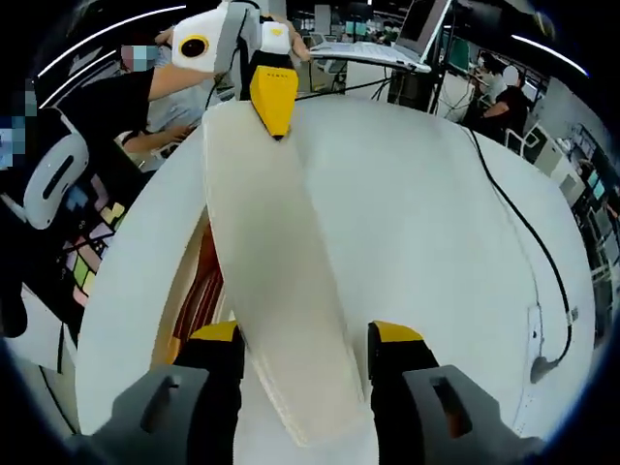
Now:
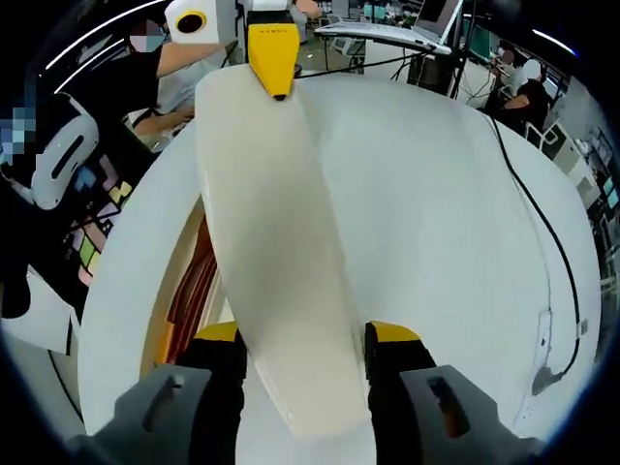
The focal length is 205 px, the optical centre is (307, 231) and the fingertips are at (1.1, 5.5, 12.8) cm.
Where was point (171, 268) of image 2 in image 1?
[175, 290]
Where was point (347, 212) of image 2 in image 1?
[334, 228]
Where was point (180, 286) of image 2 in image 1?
[185, 304]
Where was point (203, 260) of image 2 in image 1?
[206, 277]
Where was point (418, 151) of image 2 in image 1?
[399, 168]
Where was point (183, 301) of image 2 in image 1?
[188, 317]
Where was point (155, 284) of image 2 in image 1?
[159, 306]
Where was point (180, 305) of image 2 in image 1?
[186, 321]
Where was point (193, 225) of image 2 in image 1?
[194, 247]
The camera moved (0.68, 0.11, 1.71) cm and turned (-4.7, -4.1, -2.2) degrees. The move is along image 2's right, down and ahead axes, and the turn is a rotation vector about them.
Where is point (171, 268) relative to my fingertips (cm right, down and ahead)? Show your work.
In image 1: (175, 290)
Lens distortion: noticeable, but triangulation still works here
Corrected for the turn = (175, 290) rotated by (4.7, 4.1, 2.2) degrees = (195, 266)
Parallax in x = 195 - 171 = 24 px
Pixels from centre = 195 - 307 = -112 px
Depth = (focal length * move right - pixels from centre * move ahead) / parallax = (205 * 0.68 - (-112) * 1.71) / 24 = (139.4 - (-191.52)) / 24 = 330.92 / 24 = 13.8 cm
Right of the camera: about -11.0 cm
Down from the camera: about 3.0 cm
From the fingertips = (right, down, depth) - fingertips = (-11.0, 3.0, 13.8) - (1.1, 5.5, 12.8) = (-12.1, -2.5, 1.0) cm
Would the fingertips close on that exact spot? no
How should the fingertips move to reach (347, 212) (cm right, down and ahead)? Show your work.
In image 1: (334, 228)
Lens distortion: small
Corrected for the turn = (334, 228) rotated by (4.7, 4.1, 2.2) degrees = (350, 212)
Parallax in x = 350 - 347 = 3 px, too small to triangulate
Depth: about 17.3 cm
Right of the camera = (x - centre x) * depth / focal length = (347 - 307) * 17.3 / 205 = 3.4 cm
Down from the camera = (y - centre y) * depth / focal length = (212 - 231) * 17.3 / 205 = -1.6 cm
From the fingertips = (right, down, depth) - fingertips = (3.4, -1.6, 17.3) - (1.1, 5.5, 12.8) = (2.3, -7.1, 4.5) cm
Would the fingertips close on that exact spot? no
